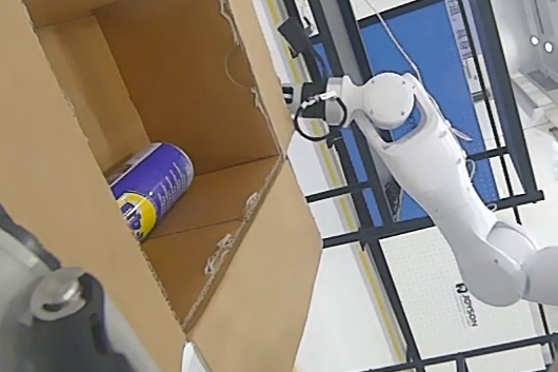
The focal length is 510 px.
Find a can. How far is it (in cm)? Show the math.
Position in the image: (157, 175)
Edges: (124, 164), (172, 204)
Size in pixels = √((172 - 124)² + (204 - 164)²) = 62 px
Real size ≈ 5.9 cm
Distance from the camera = focal length · real size / size in pixels = 510 · 5.9 / 62 = 48.5 cm
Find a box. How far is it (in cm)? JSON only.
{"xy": [115, 40], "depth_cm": 56.1}
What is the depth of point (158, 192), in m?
0.485
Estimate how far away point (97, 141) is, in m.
0.512
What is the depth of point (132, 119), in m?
0.575
